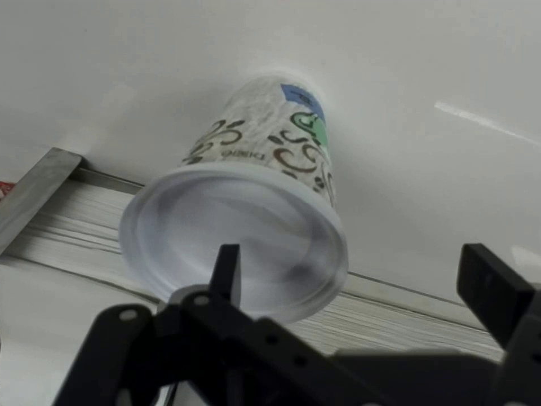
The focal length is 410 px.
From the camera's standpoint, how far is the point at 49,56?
0.835 ft

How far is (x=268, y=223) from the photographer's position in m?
0.175

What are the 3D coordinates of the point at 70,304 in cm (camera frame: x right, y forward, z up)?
(-12.1, 25.0, -6.1)

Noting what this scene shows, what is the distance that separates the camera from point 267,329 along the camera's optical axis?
0.095 m

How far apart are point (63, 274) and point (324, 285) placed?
0.155 metres

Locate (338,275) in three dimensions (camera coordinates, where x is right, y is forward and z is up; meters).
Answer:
(0.030, 0.182, -0.032)

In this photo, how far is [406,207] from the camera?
0.289 metres

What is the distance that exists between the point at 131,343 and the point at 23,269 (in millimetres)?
177

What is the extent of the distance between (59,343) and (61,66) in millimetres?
177

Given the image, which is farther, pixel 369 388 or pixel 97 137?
pixel 97 137

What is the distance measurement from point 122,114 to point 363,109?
15.6cm

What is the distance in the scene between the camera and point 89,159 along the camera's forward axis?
11.96 inches

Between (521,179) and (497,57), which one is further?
(521,179)

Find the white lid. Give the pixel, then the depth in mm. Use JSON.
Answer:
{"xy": [249, 225], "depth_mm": 177}

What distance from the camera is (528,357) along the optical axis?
0.084 meters

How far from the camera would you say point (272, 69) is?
23.8cm

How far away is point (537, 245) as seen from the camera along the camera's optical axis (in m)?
0.294

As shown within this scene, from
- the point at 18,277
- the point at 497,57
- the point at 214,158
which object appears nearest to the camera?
the point at 214,158
